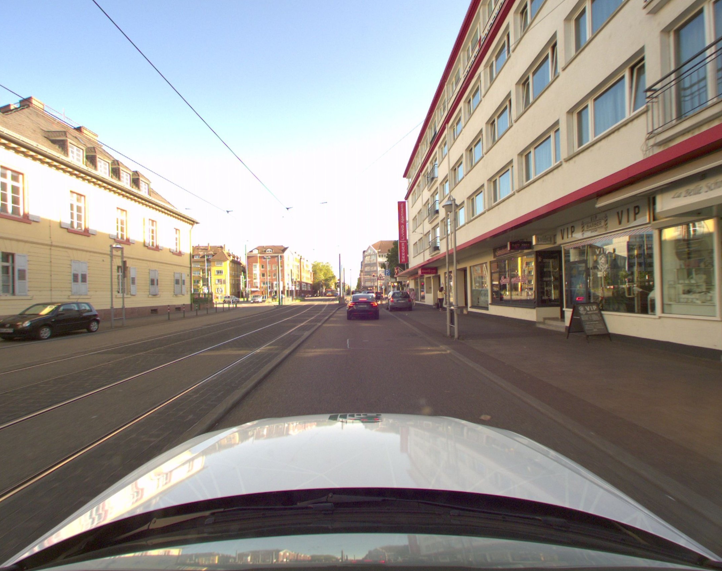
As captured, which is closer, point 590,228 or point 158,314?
point 590,228

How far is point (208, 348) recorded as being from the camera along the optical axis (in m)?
8.69

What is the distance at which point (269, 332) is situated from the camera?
12.3 m

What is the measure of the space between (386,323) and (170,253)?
73.4 feet

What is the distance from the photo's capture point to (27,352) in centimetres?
963

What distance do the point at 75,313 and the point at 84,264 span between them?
22.6ft

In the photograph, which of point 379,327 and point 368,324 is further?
point 368,324

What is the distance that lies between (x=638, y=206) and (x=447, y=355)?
541cm

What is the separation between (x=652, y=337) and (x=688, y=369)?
7.13 ft

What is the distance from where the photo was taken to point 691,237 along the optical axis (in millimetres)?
7176

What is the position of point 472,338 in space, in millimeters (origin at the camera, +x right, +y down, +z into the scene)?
(3412, 1615, 10046)

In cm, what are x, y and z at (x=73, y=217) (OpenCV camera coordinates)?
(-1912, -442, 2090)

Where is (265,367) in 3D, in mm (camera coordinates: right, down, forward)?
(-1881, 1591, 6264)

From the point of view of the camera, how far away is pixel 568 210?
8.50 metres

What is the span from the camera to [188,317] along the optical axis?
23.8m

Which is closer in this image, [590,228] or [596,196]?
[596,196]

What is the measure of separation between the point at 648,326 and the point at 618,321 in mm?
869

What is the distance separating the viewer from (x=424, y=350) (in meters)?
8.48

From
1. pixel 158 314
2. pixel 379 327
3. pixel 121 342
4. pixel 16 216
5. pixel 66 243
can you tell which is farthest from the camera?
pixel 158 314

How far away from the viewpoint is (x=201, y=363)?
665 cm

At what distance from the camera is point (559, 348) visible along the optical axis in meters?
7.97

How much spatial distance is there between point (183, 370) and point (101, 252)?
65.0 ft

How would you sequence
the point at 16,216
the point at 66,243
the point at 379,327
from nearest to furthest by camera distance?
1. the point at 379,327
2. the point at 16,216
3. the point at 66,243
